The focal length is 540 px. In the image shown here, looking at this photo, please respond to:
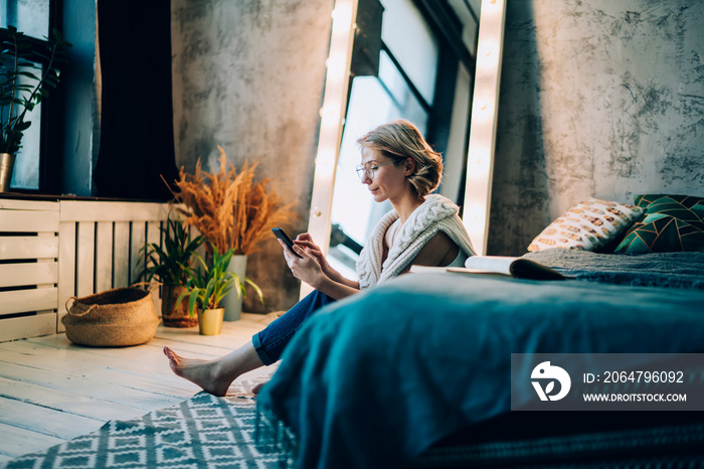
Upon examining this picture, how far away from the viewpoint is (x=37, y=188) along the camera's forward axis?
3477mm

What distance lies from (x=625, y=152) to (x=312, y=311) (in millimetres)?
1953

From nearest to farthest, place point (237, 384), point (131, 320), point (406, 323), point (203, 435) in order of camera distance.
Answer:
point (406, 323) → point (203, 435) → point (237, 384) → point (131, 320)

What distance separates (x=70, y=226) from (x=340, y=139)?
162cm

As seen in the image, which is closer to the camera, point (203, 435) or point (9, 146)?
point (203, 435)

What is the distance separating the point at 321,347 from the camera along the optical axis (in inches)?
33.4

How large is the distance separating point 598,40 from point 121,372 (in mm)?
2853

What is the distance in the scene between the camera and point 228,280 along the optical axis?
10.4 feet

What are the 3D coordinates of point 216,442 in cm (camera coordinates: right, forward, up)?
(-40, 159, -61)

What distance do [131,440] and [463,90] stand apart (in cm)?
231

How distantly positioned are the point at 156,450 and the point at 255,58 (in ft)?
9.40

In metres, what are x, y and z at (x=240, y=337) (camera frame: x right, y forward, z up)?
(-0.62, 3.03, -0.58)

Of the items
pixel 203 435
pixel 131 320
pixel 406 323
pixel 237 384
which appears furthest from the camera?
pixel 131 320

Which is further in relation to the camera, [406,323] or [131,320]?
[131,320]

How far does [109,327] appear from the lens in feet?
8.74

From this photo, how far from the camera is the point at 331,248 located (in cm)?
320

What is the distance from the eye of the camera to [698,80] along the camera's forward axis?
262 centimetres

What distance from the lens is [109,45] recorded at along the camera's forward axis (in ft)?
11.0

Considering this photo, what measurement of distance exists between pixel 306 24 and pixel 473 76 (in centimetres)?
128

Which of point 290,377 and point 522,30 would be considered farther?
point 522,30

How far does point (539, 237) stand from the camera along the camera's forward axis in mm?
2594

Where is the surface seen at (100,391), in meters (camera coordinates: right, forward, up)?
(-0.95, 2.04, -0.59)

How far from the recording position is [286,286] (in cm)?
362
